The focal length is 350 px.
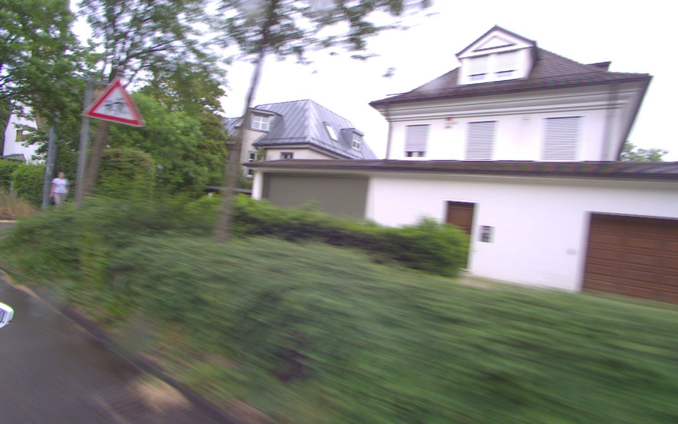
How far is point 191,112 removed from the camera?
793 centimetres

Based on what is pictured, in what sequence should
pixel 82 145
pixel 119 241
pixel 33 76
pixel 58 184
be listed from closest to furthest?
pixel 119 241, pixel 33 76, pixel 58 184, pixel 82 145

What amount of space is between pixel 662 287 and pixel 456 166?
21.2 ft

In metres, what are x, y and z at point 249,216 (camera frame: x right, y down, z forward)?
(-2.21, -0.11, 8.49)

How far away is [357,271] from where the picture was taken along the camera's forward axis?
3412 millimetres

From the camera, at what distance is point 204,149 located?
896 inches

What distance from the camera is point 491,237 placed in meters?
11.0

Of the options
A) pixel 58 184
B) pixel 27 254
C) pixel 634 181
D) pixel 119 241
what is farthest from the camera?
pixel 58 184

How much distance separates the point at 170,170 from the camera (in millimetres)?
17956

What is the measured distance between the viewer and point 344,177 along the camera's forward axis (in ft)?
47.5

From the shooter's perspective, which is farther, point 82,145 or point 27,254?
point 82,145

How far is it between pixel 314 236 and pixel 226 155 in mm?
16829

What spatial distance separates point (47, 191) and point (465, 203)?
17.7m

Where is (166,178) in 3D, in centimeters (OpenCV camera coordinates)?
(-909, -215, 1821)

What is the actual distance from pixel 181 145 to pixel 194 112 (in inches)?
481

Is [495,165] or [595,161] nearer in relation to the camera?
[595,161]

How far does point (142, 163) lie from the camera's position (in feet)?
44.1

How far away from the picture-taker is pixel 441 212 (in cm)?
1210

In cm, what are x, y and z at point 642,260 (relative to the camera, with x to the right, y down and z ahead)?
(807, 101, 932)

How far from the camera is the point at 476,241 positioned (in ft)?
37.3

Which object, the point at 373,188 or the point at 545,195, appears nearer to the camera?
the point at 545,195

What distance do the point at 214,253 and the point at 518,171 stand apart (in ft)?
31.9

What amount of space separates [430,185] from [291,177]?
696 cm
